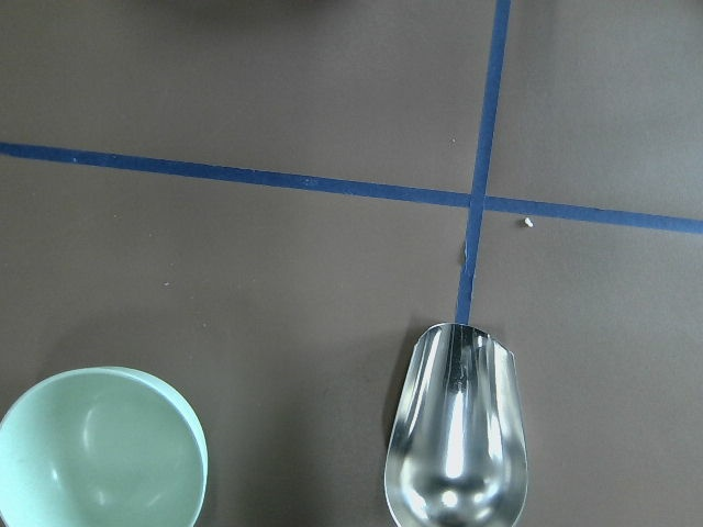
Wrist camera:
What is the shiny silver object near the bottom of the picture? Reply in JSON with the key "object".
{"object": "metal scoop"}
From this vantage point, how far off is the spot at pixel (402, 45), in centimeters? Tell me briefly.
That's 35.8 cm.
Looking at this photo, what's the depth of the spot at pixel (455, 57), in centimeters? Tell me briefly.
Depth: 35.8 cm.
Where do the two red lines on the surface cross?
The lines that cross are blue, not red, and they meet in the upper right part of the picture.
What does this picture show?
A pale green-blue cup or bowl and a shiny metal scoop are on a grey-brown surface marked with crossing lines.
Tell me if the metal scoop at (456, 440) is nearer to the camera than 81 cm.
Yep.
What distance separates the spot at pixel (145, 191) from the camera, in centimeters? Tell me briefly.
36.2 cm or so.
